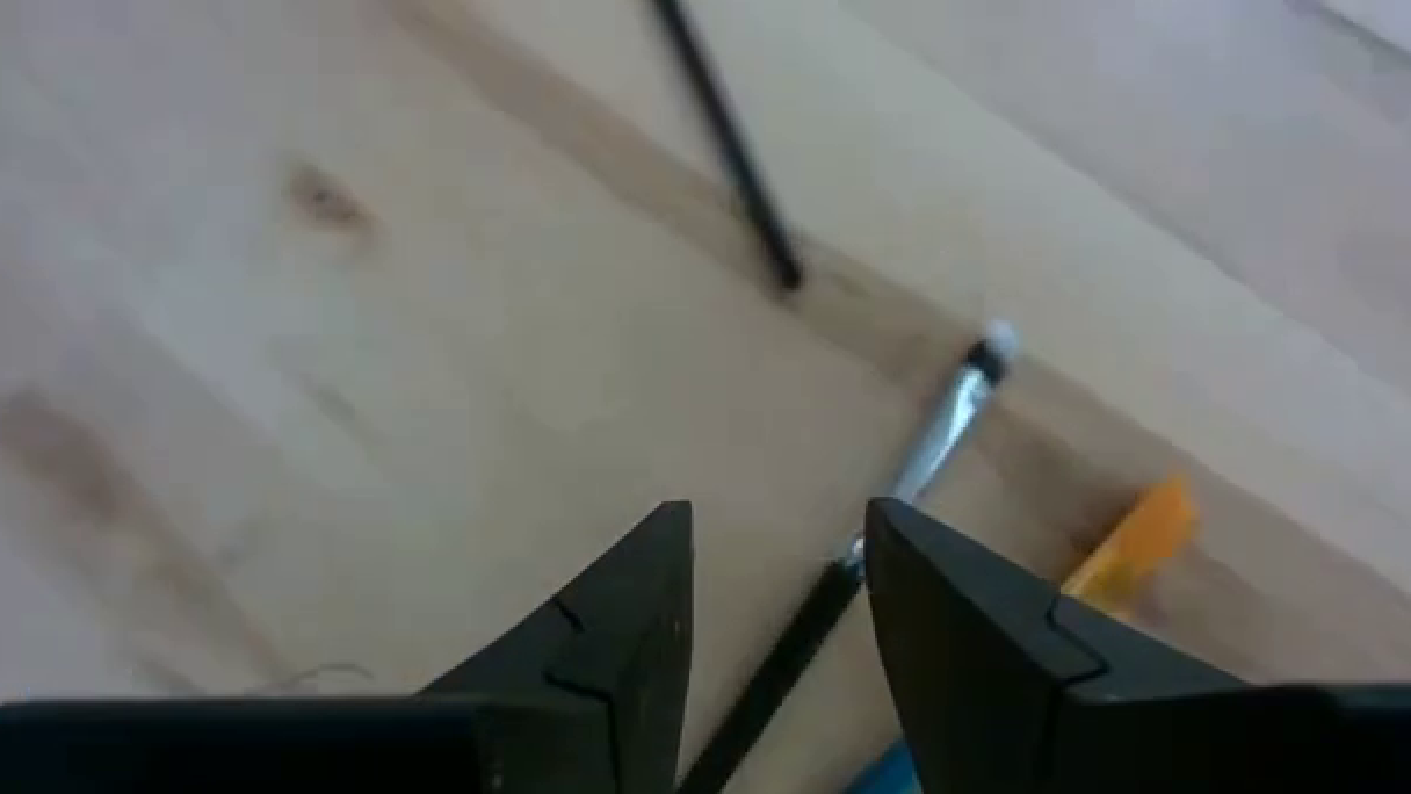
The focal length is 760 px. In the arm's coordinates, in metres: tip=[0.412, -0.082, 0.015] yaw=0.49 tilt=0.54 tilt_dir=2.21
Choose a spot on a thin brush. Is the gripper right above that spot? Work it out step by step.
Thin brush: at (825, 607)
Spot straight below the gripper: (797, 547)
Gap right in the picture ≈ 0.005 m
Gap up in the picture ≈ -0.010 m
Picture right, in the arm's axes = (cos(yaw), sin(yaw)) = (cos(0.49), sin(0.49)) = (0.882, 0.471)
Picture up, in the arm's axes = (-sin(yaw), cos(yaw)) = (-0.471, 0.882)
Move = gap right · picture right + gap up · picture up = 0.005 · (0.882, 0.471) + (-0.010) · (-0.471, 0.882) = (0.009, -0.006) m
Target = tip + move = (0.412, -0.082) + (0.009, -0.006) = (0.421, -0.088) m
Length of the move = √(0.009² + (-0.006)²) = 0.011 m
Lined up (within 0.02 m)? 0.011 < 0.02, so yes
